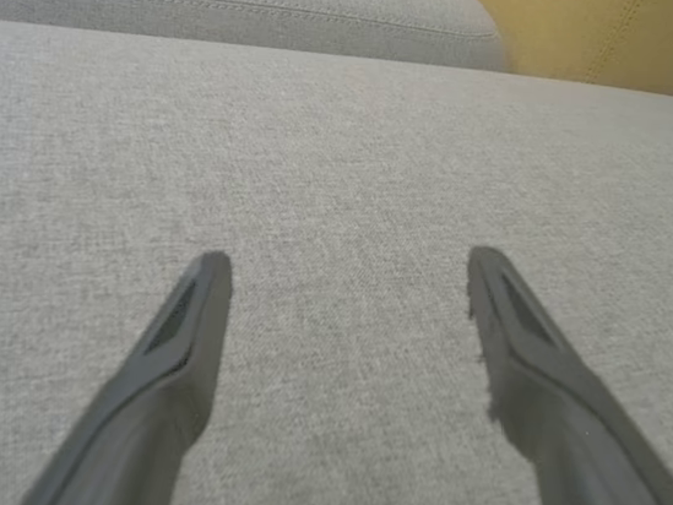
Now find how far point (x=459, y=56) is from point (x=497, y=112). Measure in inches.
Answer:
11 in.
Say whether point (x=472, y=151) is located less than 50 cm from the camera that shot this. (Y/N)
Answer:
Y.
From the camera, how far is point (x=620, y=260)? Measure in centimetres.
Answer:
21 cm.
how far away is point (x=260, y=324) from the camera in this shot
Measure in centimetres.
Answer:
15 cm.
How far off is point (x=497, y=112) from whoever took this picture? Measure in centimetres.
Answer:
30 cm.
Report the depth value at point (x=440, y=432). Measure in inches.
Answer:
6 in.
